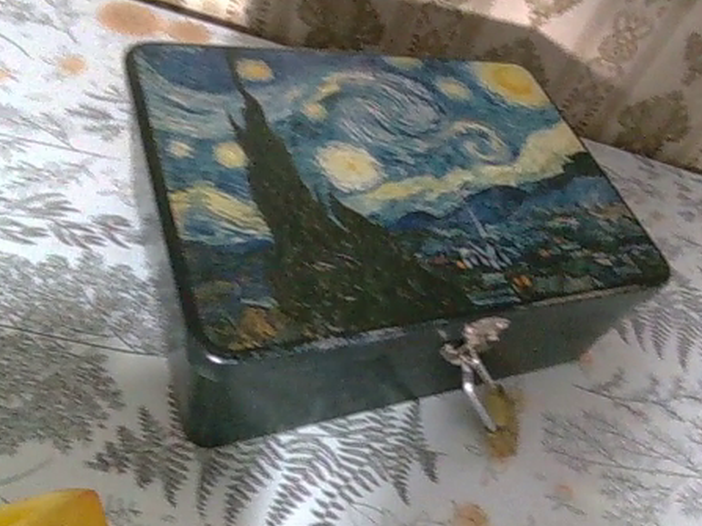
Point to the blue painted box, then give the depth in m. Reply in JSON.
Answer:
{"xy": [394, 197], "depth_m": 0.285}

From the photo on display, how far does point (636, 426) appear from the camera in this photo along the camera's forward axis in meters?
0.346

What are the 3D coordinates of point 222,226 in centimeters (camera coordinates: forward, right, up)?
(24.9, -5.1, 1.4)

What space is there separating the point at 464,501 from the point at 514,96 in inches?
9.21

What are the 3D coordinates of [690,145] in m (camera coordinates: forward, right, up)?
(0.536, 0.309, 0.108)

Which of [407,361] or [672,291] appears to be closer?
[407,361]

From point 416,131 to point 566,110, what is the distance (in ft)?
0.861

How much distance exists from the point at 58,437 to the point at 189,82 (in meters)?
0.169

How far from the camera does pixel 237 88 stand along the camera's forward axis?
0.994 ft

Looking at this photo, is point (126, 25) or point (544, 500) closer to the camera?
point (544, 500)

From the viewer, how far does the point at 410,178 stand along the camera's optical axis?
0.296 m

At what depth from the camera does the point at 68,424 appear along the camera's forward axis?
27.1 cm

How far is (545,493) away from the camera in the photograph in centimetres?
30.5

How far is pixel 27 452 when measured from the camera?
0.259 m

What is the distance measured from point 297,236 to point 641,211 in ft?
1.121

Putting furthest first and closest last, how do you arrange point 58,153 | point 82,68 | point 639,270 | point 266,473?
point 82,68, point 58,153, point 639,270, point 266,473

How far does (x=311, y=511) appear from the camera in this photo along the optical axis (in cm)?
27.2

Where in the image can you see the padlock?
(482, 385)

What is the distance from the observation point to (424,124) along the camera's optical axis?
0.324 metres
